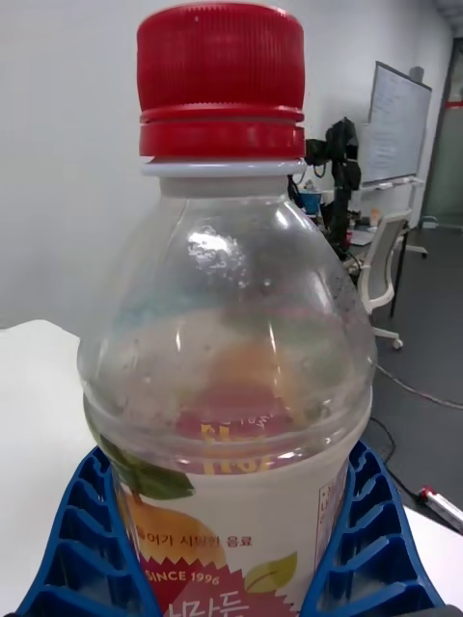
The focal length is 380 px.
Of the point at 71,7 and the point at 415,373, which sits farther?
the point at 415,373

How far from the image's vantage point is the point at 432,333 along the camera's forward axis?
274.1 cm

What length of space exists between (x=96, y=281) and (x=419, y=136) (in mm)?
4014

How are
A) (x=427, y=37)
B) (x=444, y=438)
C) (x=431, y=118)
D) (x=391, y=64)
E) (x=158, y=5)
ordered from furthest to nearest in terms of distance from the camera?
(x=431, y=118) > (x=427, y=37) > (x=391, y=64) > (x=444, y=438) > (x=158, y=5)

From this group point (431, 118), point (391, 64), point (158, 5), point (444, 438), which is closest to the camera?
point (158, 5)

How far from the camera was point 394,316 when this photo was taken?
9.874 ft

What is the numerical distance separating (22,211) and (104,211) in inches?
13.89

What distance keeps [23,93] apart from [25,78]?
4.8 cm

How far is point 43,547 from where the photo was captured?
434mm

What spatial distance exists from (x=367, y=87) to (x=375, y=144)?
541 millimetres

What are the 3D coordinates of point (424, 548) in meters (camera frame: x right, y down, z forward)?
(0.228, 0.274, 0.432)

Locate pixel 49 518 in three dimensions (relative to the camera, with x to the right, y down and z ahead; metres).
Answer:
(-0.222, 0.259, 0.468)

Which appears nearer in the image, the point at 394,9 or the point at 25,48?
the point at 25,48

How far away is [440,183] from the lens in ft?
19.011

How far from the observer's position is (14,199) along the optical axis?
4.517ft

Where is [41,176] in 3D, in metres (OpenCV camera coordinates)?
(-0.706, -0.513, 1.429)

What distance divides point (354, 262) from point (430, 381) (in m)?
0.855

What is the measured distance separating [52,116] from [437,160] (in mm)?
6010

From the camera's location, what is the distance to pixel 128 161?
5.579 feet

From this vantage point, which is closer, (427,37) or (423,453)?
(423,453)

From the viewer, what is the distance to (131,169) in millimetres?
1719

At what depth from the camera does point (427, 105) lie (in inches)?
161.02

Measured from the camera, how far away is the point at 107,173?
1636 mm
